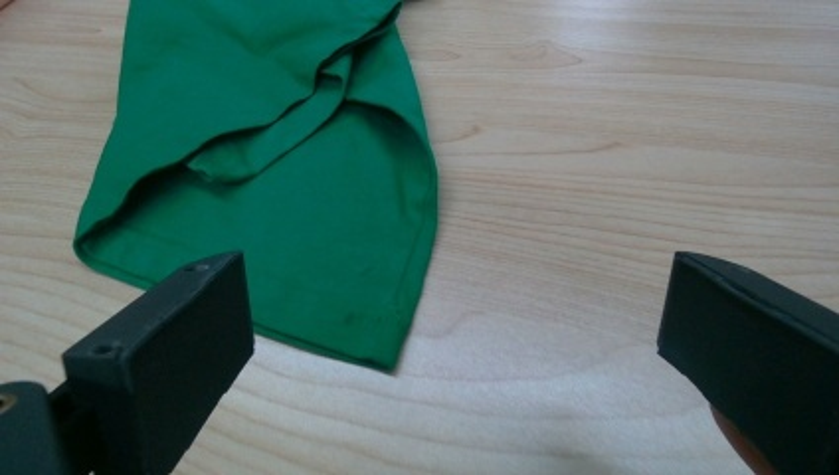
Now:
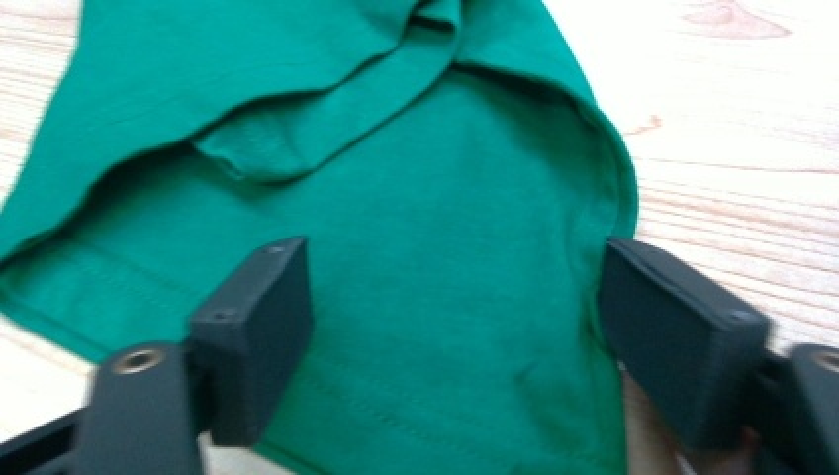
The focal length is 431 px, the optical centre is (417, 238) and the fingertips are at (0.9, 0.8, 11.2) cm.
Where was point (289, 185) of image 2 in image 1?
[243, 183]
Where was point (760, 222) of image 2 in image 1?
[526, 186]
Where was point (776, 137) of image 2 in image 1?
[552, 132]
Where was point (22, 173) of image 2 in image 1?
[92, 186]
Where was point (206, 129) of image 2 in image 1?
[192, 154]
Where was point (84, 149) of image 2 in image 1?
[123, 171]
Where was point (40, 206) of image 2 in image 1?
[102, 204]
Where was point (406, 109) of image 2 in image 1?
[316, 132]
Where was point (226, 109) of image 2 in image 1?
[203, 142]
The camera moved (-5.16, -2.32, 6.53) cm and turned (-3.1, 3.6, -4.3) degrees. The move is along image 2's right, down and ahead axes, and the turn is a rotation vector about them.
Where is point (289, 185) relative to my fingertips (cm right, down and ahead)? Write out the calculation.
Match in image 1: (243, 183)
Lens distortion: small
Without the rotation = (243, 183) rotated by (3.1, -3.6, 4.3) degrees = (215, 143)
Parallax in x = 215 − 289 = -74 px
Pixels from centre = 215 − 417 = -202 px
Depth = (focal length × move right − pixels from centre × move ahead) / parallax = (431 × (-5.16) − (-202) × 6.53) / (-74) = (-2223.96 − (-1319.06)) / (-74) = -904.9 / (-74) = 12.2 cm
Right of the camera = (x − centre x) × depth / focal length = (289 − 417) × 12.2 / 431 = -3.6 cm
Down from the camera = (y − centre y) × depth / focal length = (185 − 238) × 12.2 / 431 = -1.5 cm
Offset = (right, down, depth) − fingertips = (-3.6, -1.5, 12.2) − (0.9, 0.8, 11.2) = (-4.5, -2.3, 1.0) cm
Between the fingers? no
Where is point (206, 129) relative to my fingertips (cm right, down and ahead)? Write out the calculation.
Match in image 1: (192, 154)
Lens distortion: small
Without the rotation = (192, 154) rotated by (3.1, -3.6, 4.3) degrees = (161, 107)
Parallax in x = 161 − 206 = -45 px
Pixels from centre = 161 − 417 = -256 px
Depth = (focal length × move right − pixels from centre × move ahead) / parallax = (431 × (-5.16) − (-256) × 6.53) / (-45) = (-2223.96 − (-1671.68)) / (-45) = -552.28 / (-45) = 12.3 cm
Right of the camera = (x − centre x) × depth / focal length = (206 − 417) × 12.3 / 431 = -6.0 cm
Down from the camera = (y − centre y) × depth / focal length = (129 − 238) × 12.3 / 431 = -3.1 cm
Offset = (right, down, depth) − fingertips = (-6.0, -3.1, 12.3) − (0.9, 0.8, 11.2) = (-6.9, -3.9, 1.1) cm
Between the fingers? no
